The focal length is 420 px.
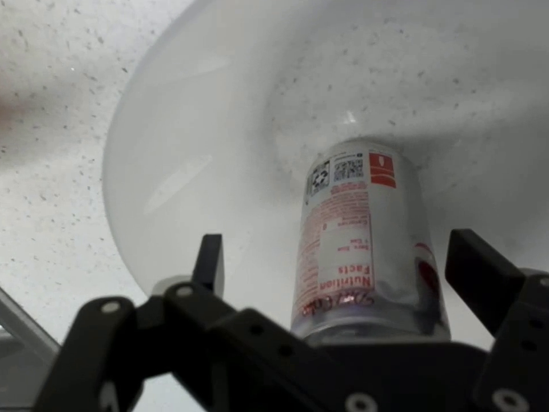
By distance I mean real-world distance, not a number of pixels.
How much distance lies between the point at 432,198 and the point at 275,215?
0.09 metres

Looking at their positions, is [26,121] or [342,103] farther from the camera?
[26,121]

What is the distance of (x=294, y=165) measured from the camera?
230 mm

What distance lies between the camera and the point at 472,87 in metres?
0.20

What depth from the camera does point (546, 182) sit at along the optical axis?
0.21 meters

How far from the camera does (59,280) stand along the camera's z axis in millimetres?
334

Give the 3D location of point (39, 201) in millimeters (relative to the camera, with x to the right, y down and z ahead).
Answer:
(-163, -3, 283)

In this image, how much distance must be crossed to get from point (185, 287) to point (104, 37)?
151 mm

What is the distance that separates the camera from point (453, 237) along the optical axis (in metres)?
0.16

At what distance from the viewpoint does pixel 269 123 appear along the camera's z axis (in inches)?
8.53

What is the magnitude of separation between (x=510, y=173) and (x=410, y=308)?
0.12 meters

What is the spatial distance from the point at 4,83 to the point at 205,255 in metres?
0.18

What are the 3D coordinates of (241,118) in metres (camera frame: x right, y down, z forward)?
(-0.017, -0.045, 0.212)

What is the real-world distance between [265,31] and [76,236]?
8.03 inches

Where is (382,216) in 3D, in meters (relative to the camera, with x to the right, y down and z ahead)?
(0.044, 0.004, 0.172)

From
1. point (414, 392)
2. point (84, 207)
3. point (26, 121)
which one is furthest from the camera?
point (84, 207)

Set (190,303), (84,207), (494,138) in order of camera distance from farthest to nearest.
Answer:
(84,207) → (494,138) → (190,303)

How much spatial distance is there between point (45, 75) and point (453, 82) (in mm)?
208

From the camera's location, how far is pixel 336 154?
8.41 inches

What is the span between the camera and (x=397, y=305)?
139mm

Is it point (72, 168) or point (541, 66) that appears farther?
point (72, 168)

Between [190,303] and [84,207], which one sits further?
[84,207]

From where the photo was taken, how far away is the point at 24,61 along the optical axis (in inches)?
8.64
